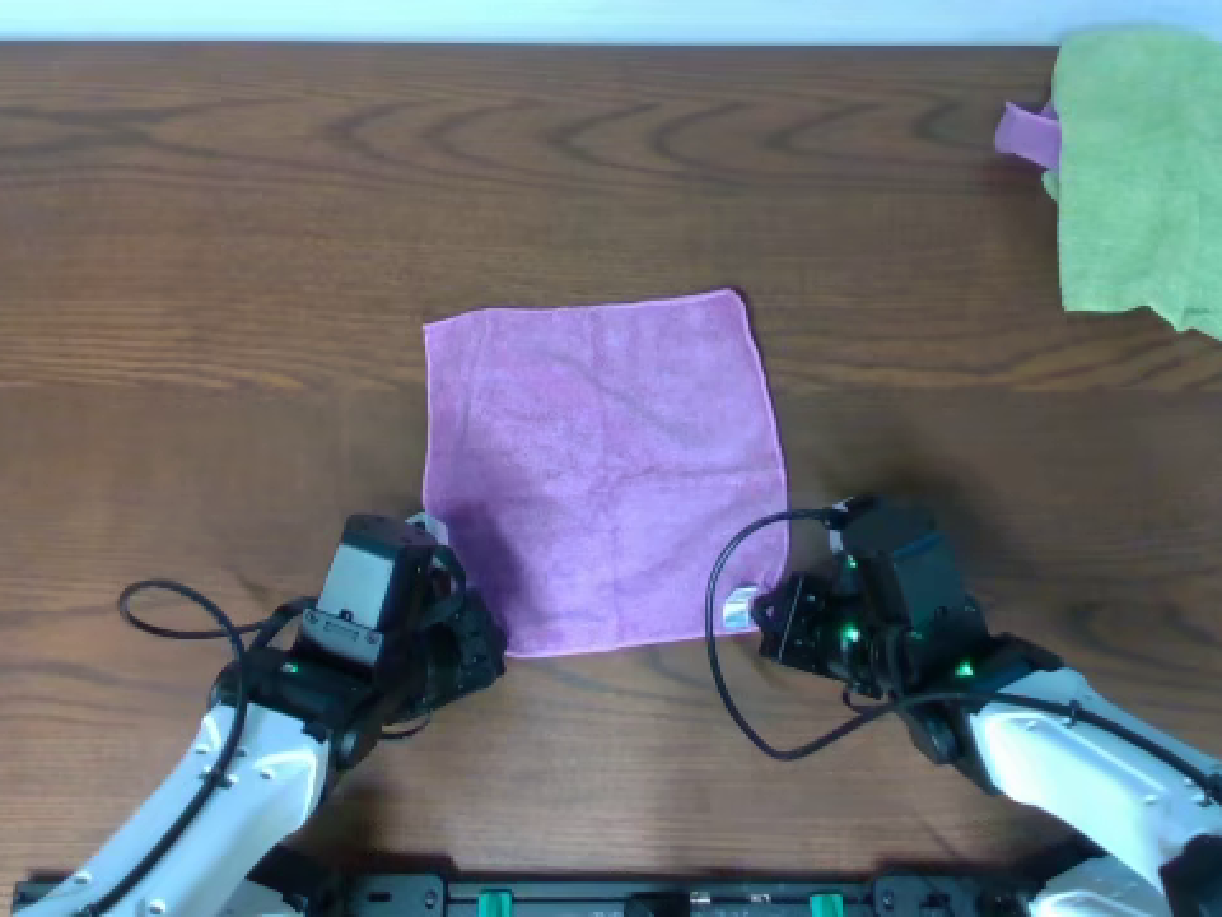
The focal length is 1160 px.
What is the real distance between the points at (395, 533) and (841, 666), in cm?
31.1
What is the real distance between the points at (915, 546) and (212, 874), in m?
0.41
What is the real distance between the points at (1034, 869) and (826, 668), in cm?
18.3
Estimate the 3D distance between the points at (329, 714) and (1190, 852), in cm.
40.9
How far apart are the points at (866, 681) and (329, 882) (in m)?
0.36
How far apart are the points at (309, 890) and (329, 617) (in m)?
0.16
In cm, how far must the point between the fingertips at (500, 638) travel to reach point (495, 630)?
1.8
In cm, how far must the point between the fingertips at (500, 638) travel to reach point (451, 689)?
10.3
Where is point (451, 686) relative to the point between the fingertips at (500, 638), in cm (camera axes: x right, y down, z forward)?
-2.2, 1.7, -9.9
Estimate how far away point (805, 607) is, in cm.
79.9
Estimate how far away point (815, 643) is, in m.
0.80
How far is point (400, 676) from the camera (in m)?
0.72
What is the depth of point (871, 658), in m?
0.76
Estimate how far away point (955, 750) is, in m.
0.66
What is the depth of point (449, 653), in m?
0.77
